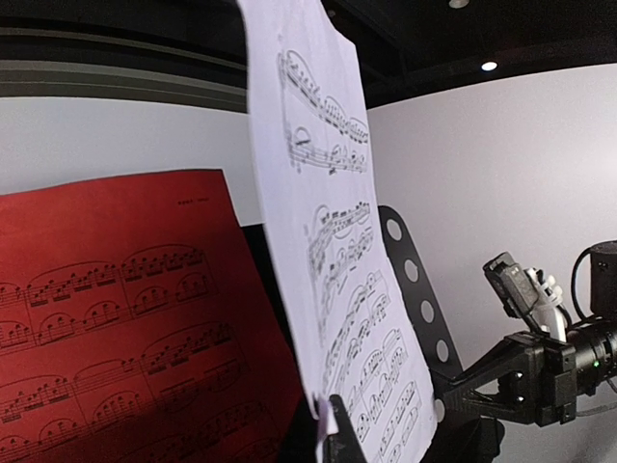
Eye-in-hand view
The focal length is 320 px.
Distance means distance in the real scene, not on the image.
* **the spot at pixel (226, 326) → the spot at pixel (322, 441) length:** 0.108 m
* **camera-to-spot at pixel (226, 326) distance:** 0.164 m
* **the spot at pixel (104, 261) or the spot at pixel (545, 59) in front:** the spot at pixel (104, 261)
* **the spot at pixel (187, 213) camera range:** 0.173 m
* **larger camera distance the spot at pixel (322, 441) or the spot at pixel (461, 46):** the spot at pixel (461, 46)
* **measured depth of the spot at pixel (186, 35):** 1.917 m
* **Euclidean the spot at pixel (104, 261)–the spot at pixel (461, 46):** 3.529 m
